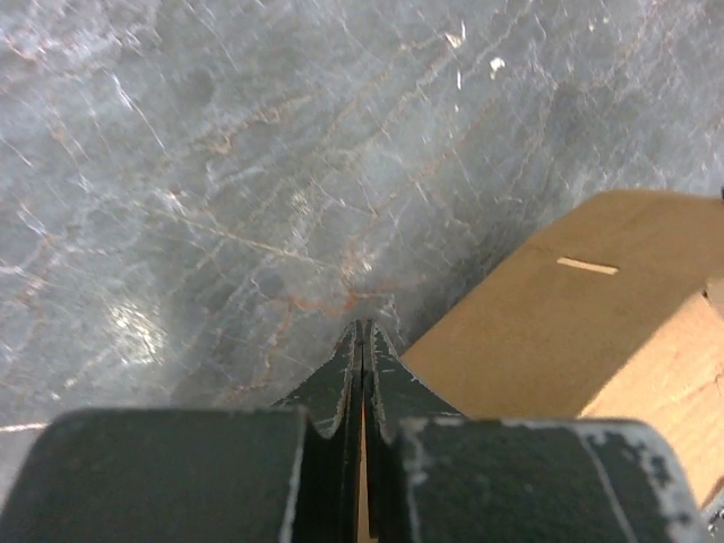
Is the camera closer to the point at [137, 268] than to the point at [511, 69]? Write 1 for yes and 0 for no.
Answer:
1
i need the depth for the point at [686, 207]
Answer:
16.8 cm
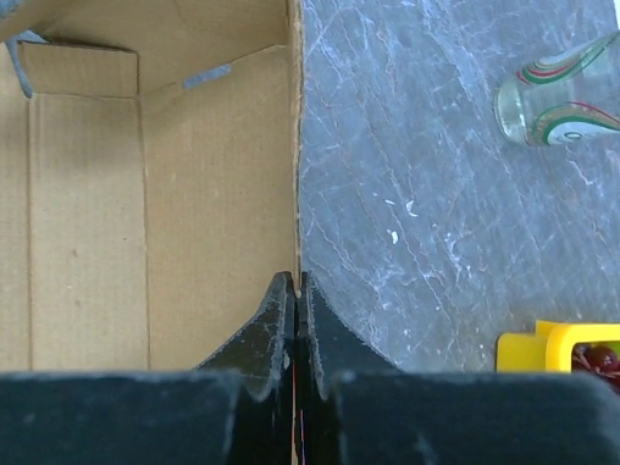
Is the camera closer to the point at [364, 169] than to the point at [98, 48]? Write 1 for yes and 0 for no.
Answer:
0
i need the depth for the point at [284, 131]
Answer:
17.5 cm
